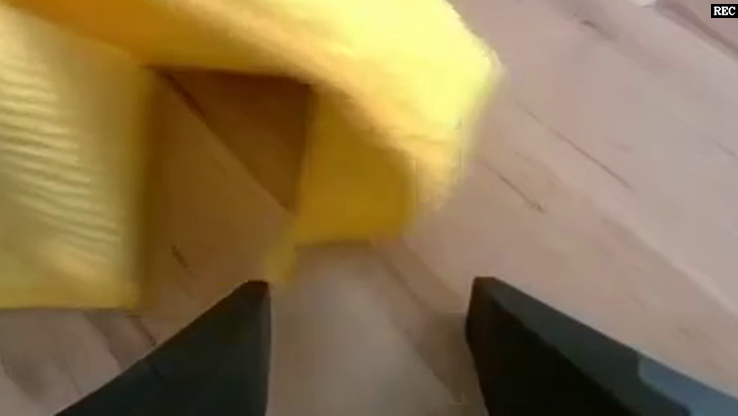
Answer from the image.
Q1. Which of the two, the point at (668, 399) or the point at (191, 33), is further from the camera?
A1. The point at (191, 33).

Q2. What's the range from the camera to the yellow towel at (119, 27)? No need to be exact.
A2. 105 millimetres.

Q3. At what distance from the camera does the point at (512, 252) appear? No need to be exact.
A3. 118 millimetres.

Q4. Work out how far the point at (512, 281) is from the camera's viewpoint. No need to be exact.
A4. 115 millimetres.

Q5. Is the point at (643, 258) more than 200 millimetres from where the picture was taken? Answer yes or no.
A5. No.

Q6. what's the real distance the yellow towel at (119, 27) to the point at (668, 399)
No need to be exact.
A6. 98 millimetres.

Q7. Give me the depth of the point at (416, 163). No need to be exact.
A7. 101 millimetres.

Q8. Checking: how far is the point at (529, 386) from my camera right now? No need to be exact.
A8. 85 millimetres.

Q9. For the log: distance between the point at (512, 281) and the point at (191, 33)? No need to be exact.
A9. 72 millimetres.

